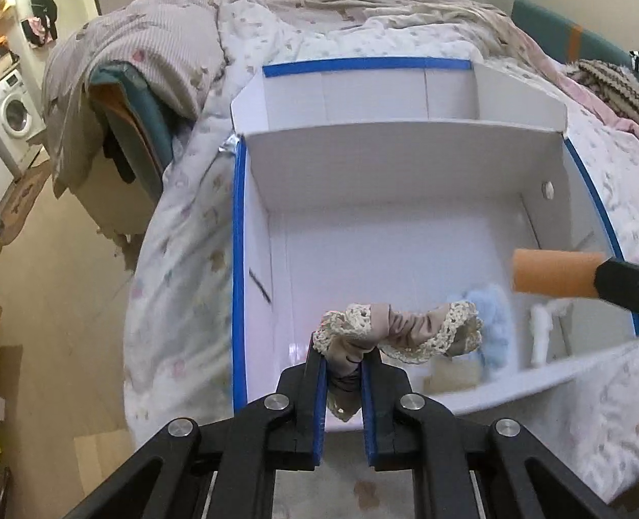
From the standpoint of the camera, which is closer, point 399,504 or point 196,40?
point 399,504

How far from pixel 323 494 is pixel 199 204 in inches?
15.09

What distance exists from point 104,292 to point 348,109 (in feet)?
3.35

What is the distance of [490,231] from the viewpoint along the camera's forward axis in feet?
1.09

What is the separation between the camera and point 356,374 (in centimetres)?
10.5

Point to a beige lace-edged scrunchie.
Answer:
(408,332)

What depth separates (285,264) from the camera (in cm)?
33.3

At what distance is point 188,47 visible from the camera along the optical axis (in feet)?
1.55

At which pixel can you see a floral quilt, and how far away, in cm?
[183, 278], 34.3 cm

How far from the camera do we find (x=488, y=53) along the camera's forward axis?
0.80 metres

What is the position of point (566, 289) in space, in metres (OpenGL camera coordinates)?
(0.111, -0.014, -0.109)

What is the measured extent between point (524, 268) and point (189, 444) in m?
0.15

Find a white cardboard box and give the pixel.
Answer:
[448, 166]

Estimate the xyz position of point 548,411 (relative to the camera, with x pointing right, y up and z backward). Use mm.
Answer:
(233, -160, -233)

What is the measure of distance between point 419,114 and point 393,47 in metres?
0.47

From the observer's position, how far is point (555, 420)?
224 millimetres

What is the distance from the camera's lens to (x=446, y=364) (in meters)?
0.25

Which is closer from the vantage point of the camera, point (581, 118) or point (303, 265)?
point (303, 265)

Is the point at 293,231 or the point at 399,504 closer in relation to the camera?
the point at 399,504

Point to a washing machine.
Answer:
(15,115)

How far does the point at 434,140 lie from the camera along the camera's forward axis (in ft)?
0.87
